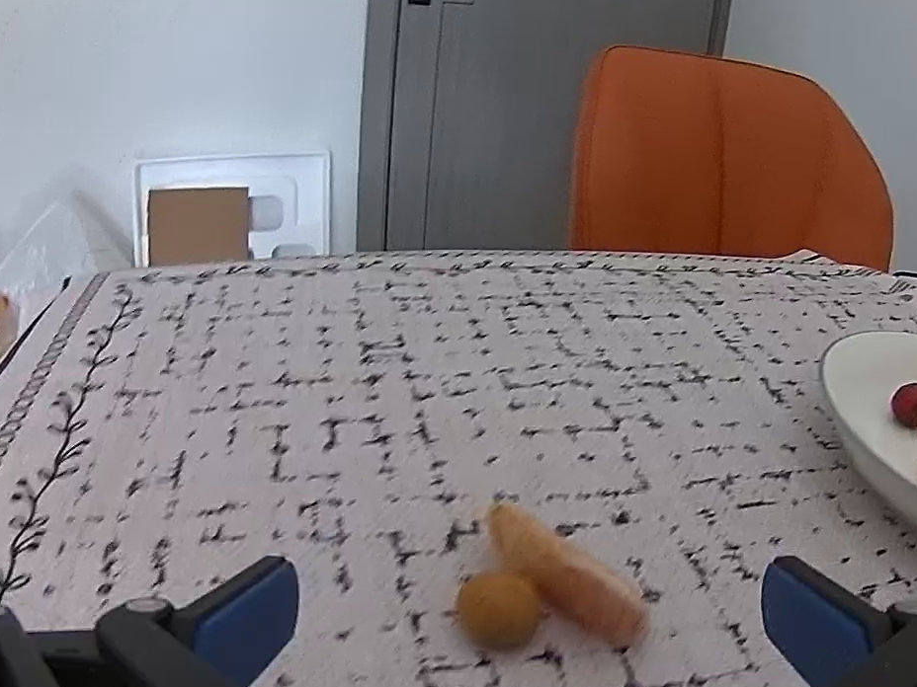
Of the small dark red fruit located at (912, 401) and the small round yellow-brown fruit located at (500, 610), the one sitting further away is the small dark red fruit.
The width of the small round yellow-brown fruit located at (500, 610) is 1.1 inches.
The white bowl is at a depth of 15.2 inches.
